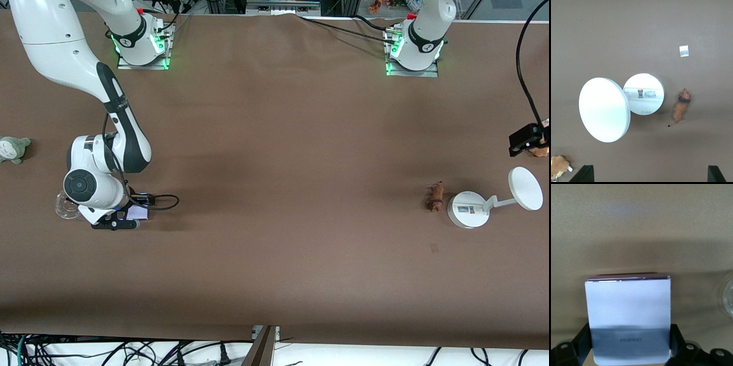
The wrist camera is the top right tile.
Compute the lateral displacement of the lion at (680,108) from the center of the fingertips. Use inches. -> Right 2.2 inches.
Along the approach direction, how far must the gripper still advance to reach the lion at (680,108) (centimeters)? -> Around 35.4 centimeters.
